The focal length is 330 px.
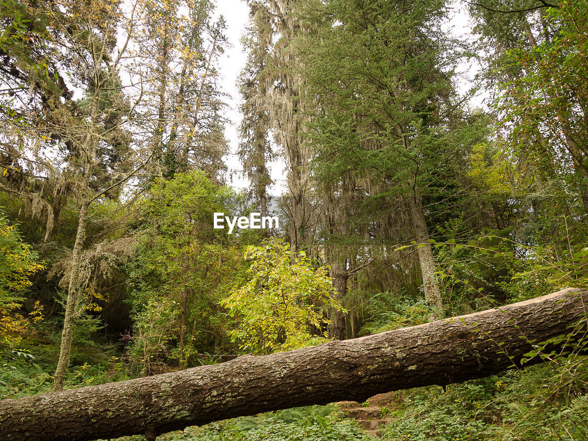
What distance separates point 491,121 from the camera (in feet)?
32.0

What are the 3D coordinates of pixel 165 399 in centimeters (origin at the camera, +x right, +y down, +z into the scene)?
(-107, 149, 278)

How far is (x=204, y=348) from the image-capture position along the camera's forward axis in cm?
1168

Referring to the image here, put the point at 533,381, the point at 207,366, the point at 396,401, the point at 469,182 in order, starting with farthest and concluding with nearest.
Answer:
the point at 469,182, the point at 396,401, the point at 533,381, the point at 207,366

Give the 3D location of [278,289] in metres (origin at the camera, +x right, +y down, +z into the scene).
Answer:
(-0.28, 1.22, 5.88)

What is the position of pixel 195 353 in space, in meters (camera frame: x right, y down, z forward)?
(-2.97, 4.03, 10.11)

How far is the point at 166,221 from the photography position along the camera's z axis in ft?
33.4

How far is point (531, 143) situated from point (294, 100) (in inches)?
309

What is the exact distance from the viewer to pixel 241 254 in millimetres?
11729

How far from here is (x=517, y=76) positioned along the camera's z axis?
893 cm

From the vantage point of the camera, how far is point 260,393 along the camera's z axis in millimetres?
2674

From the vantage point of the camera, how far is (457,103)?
26.9 ft

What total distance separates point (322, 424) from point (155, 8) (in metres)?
9.39

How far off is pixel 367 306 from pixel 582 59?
6193 mm

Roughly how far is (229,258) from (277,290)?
5774 mm

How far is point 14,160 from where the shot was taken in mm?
7396

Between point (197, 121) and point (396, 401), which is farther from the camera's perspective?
point (197, 121)

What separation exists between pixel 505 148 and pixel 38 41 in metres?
9.62

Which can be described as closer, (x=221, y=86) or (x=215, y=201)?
(x=215, y=201)

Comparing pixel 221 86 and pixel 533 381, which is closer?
pixel 533 381

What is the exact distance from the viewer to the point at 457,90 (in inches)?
446

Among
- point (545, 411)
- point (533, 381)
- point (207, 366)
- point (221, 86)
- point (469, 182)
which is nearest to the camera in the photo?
point (545, 411)

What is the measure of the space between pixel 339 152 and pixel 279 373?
6082 millimetres
